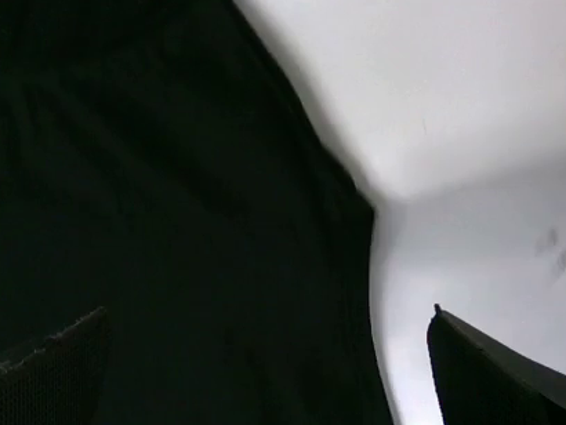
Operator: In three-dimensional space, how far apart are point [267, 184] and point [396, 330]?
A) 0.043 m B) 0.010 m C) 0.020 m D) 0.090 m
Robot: D
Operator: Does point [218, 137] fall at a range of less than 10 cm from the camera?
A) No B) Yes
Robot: A
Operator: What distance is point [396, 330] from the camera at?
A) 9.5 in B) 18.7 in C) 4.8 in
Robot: A
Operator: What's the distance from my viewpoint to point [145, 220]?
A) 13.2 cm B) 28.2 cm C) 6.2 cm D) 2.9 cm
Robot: B
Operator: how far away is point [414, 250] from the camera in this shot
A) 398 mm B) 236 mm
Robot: B
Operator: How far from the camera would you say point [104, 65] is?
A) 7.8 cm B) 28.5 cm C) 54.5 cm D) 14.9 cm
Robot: B
